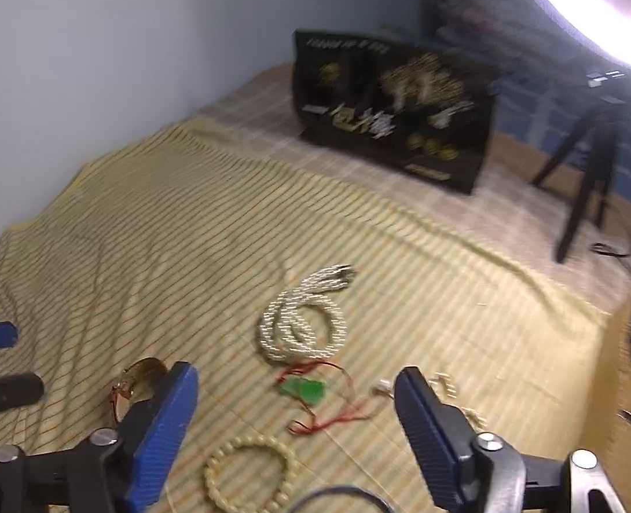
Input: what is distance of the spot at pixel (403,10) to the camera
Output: Its depth is about 81.4cm.
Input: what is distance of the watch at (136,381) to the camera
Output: Its depth is about 23.3cm.
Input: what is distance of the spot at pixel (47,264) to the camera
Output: Its depth is about 31.8cm.
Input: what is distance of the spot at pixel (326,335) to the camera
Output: Its depth is about 26.2cm.
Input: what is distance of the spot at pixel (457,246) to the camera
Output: Its depth is about 31.3cm.
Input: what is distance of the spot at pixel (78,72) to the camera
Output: Its depth is about 34.3cm.
